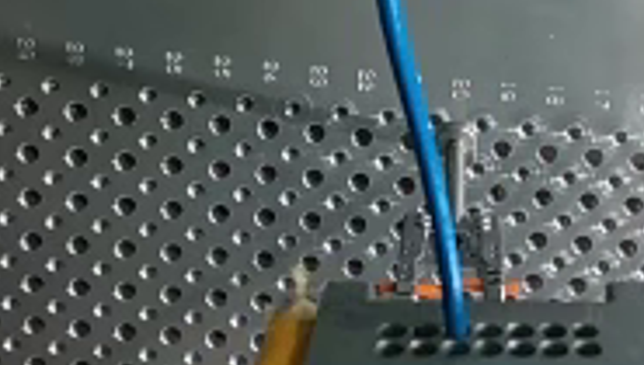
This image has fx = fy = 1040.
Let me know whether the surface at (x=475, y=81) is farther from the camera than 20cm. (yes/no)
Yes.

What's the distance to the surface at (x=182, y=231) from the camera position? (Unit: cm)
About 47.1cm.

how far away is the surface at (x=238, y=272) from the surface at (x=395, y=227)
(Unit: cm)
About 7.3cm.

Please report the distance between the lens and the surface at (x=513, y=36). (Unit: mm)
About 427mm.

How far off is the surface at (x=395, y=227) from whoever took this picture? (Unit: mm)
About 459mm.

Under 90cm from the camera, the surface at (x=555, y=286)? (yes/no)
Yes.

